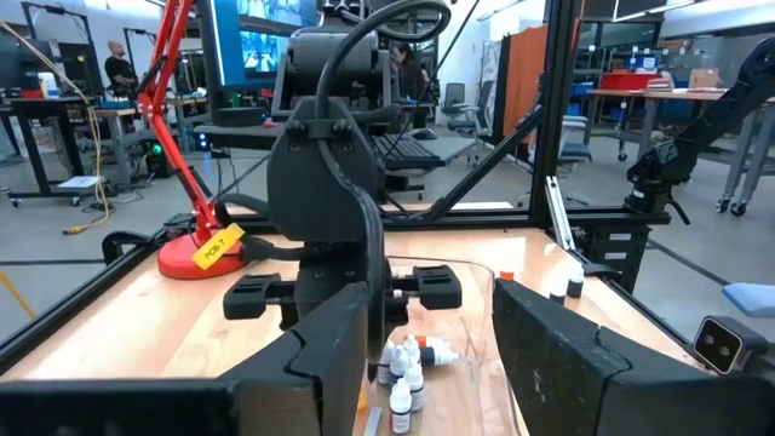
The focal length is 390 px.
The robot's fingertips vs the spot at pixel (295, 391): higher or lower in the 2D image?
higher
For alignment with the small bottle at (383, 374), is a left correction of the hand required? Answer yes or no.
yes
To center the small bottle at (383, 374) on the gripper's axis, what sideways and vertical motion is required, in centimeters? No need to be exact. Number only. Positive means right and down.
-2, 21
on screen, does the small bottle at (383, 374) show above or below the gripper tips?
below
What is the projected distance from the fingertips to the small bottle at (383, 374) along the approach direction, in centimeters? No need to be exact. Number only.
21
